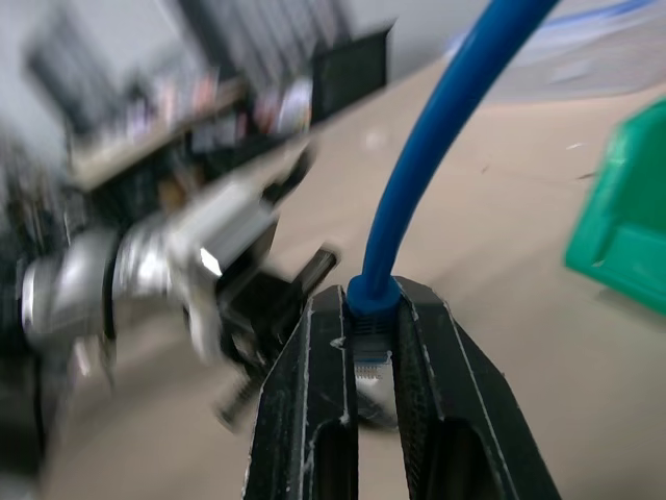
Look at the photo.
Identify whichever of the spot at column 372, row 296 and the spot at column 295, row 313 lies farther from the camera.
spot at column 295, row 313
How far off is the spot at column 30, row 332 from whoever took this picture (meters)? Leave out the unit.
0.249
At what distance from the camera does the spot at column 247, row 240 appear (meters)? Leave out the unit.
0.186
